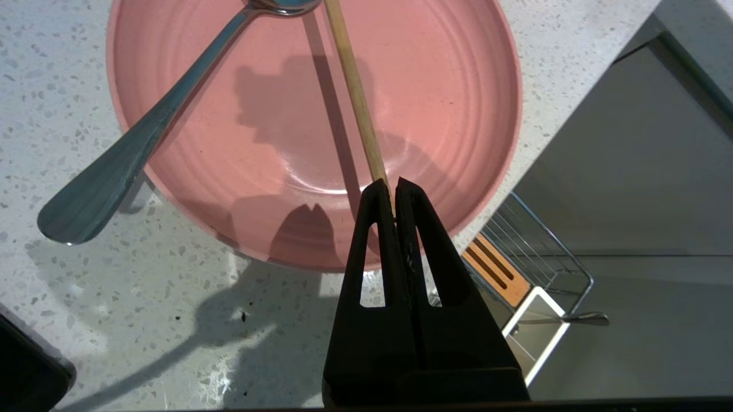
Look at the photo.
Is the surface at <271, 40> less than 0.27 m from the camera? Yes.
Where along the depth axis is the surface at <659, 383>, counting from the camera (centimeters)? Approx. 41.4 cm.
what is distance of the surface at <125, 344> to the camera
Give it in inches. Approx. 7.3 in.
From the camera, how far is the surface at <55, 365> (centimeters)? Approx. 17.5 cm.
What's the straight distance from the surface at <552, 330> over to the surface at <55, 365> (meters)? Approx. 0.563 m.
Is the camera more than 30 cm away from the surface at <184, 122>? No.
